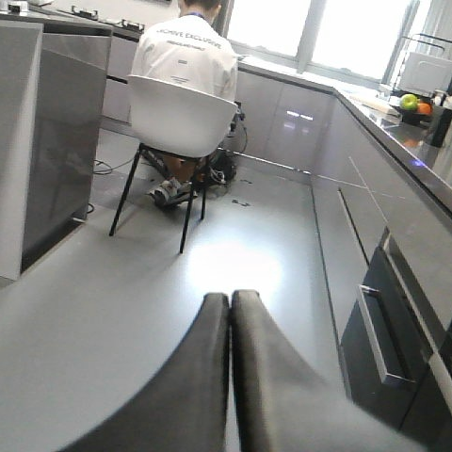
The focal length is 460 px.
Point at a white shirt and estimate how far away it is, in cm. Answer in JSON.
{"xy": [181, 51], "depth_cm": 200.9}
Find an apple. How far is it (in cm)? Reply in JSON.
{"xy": [410, 101], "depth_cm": 220.3}
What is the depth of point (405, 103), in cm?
221.3
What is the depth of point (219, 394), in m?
0.073
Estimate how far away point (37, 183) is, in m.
1.687
